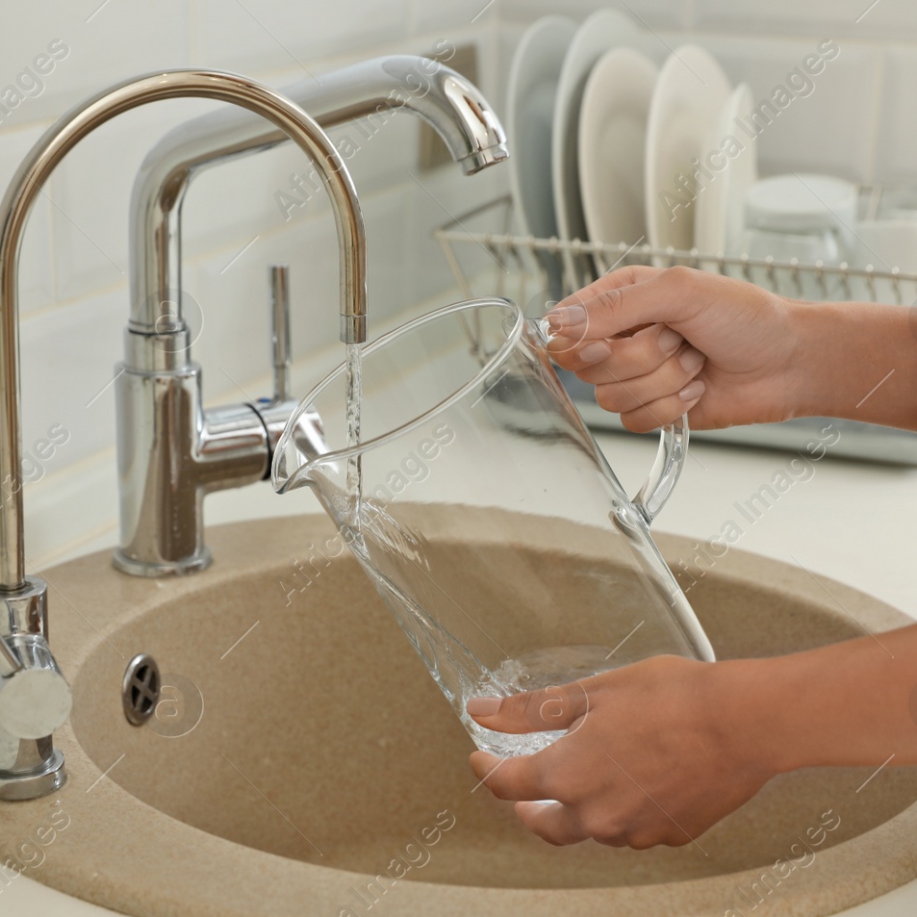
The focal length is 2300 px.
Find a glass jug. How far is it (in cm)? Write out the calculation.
Position in the image: (489, 511)
Edge pixels: (363, 348), (615, 665)
Size in the image = √((615 - 363)² + (665 - 348)²) = 405 px
Real size ≈ 17.1 cm
Depth = focal length · real size / size in the image = 2300 · 17.1 / 405 = 97.1 cm
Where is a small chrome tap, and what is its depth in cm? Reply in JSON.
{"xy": [24, 598], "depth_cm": 96.4}
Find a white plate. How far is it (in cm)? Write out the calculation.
Position in the image: (571, 111)
Edge pixels: (579, 284), (601, 10)
Size in the image = √((601 - 579)² + (284 - 10)²) = 275 px
Real size ≈ 17.3 cm
Depth = focal length · real size / size in the image = 2300 · 17.3 / 275 = 144.7 cm
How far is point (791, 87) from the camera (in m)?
1.594
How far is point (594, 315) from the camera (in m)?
1.074
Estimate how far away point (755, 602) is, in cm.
118.3
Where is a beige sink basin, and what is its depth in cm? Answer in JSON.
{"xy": [386, 777], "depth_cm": 123.3}
